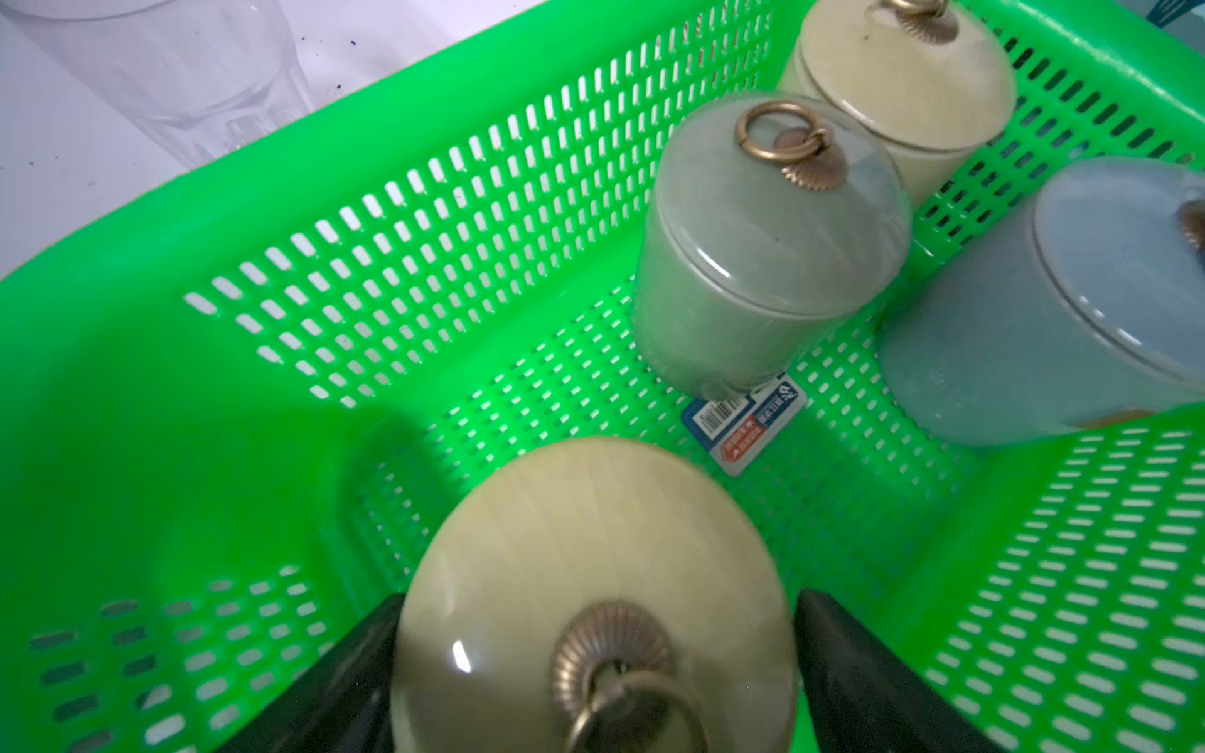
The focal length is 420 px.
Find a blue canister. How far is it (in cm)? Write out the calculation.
Pixel: (1052, 336)
Opposite edges: (1030, 200), (1070, 431)
Size in pixels = √((1070 - 1030)² + (431 - 200)²) = 234 px
Real size ≈ 7.8 cm
Depth = focal length × real size / size in pixels = 420 × 7.8 / 234 = 14.0 cm
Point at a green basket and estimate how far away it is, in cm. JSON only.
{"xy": [341, 320], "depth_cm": 14.3}
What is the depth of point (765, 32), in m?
0.191
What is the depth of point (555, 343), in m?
0.201
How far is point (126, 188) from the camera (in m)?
0.220
